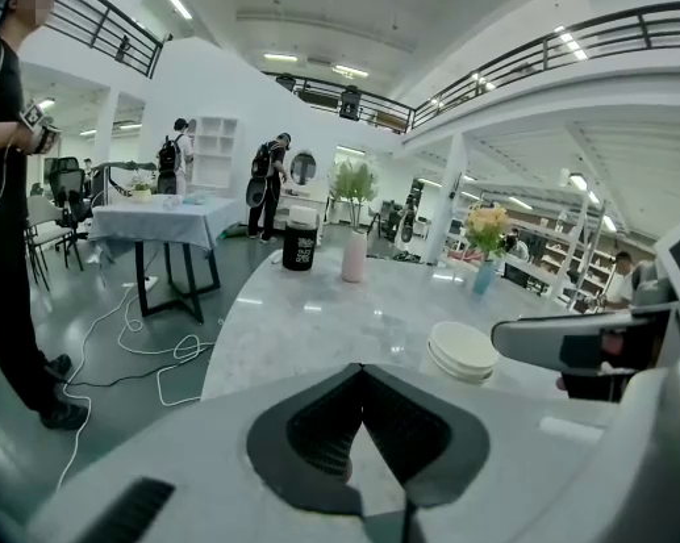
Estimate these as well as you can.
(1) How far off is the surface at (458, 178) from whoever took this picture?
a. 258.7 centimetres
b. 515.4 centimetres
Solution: a
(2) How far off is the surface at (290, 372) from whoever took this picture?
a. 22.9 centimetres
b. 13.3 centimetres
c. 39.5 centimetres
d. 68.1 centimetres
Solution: a
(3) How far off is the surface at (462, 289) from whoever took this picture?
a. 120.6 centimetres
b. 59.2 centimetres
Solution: b
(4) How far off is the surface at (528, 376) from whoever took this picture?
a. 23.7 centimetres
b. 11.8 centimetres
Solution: a
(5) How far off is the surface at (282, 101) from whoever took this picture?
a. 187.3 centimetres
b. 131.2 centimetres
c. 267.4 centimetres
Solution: c
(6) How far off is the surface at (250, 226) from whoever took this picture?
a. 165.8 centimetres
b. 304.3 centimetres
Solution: b
